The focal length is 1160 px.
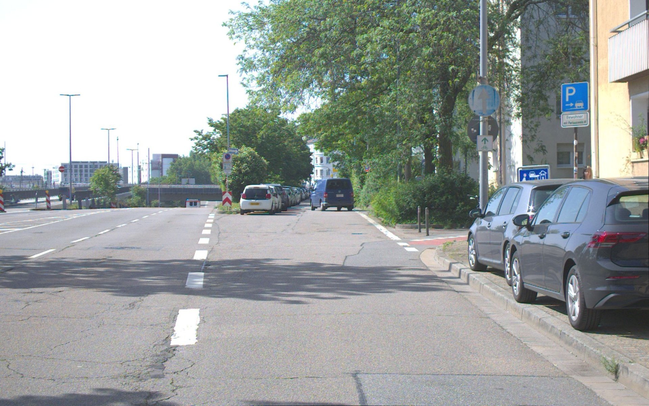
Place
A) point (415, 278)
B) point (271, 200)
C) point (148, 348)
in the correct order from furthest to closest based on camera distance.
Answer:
point (271, 200), point (415, 278), point (148, 348)

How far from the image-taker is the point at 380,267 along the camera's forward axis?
2062 centimetres

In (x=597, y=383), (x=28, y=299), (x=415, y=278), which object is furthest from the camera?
(x=415, y=278)

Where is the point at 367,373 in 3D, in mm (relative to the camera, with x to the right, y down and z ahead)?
(370, 1406, 9434)

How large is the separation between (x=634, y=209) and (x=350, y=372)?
322 cm

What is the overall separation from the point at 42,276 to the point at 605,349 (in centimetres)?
1057

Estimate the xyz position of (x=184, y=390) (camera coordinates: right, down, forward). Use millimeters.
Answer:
(-1017, 1409, 8564)

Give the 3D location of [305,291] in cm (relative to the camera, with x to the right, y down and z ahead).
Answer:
(-23, 127, 1604)

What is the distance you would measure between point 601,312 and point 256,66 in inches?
1390

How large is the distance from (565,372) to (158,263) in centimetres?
1265

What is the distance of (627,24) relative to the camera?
2634 cm

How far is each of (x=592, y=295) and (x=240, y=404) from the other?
4.35 m

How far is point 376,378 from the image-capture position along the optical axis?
9.12 meters

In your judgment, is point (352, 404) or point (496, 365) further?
point (496, 365)

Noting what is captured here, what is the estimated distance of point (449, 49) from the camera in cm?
4413

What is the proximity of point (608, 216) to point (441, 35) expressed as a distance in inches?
1331

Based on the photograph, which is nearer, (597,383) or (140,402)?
(140,402)

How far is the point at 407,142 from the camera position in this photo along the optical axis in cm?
4835

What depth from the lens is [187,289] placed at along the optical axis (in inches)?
638

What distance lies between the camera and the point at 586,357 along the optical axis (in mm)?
10489

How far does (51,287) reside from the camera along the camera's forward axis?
1654 centimetres

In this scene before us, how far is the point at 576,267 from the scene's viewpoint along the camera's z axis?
11281mm

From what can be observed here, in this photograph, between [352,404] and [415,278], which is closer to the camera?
[352,404]
